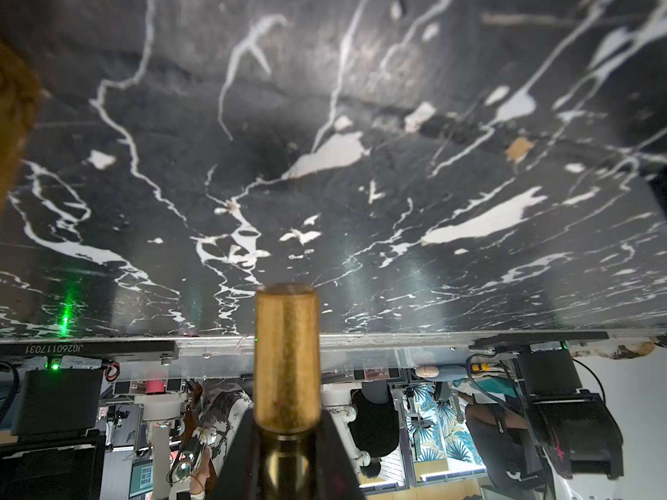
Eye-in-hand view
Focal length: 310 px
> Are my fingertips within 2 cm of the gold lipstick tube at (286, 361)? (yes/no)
no
